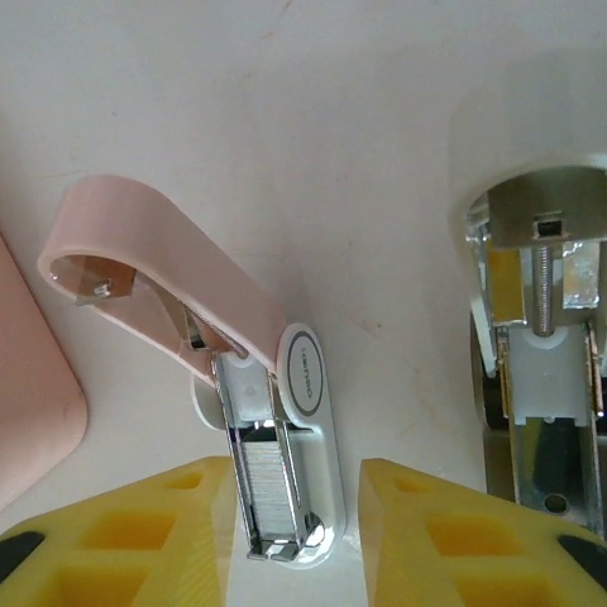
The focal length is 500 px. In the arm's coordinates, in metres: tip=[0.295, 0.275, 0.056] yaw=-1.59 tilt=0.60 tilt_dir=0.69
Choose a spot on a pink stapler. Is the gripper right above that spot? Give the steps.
Pink stapler: at (123, 252)
Going straight down, the gripper lands at: (362, 426)
Error right in the image: about -0.017 m
Error up in the image: about 0.042 m
Image right, in the arm's axes = (cos(yaw), sin(yaw)) = (cos(-1.59), sin(-1.59)) = (-0.019, -1.000)
Image up, in the arm's axes = (-sin(yaw), cos(yaw)) = (1.000, -0.019)
Move = error right * image right + error up * image up = -0.017 * (-0.019, -1.000) + 0.042 * (1.000, -0.019) = (0.042, 0.016) m
New position = tip + move = (0.295, 0.275) + (0.042, 0.016) = (0.337, 0.291) m
Distance to move = sqrt(0.042^2 + 0.016^2) = 0.045 m
Lined up (within 0.02 m)? 0.045 >= 0.02, so no
